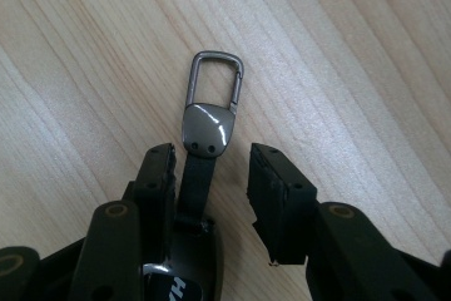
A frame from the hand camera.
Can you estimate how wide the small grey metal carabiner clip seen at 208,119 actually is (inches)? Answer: 0.8 in
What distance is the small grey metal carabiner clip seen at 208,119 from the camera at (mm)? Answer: 108 mm
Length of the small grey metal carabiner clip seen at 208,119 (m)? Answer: 0.042 m
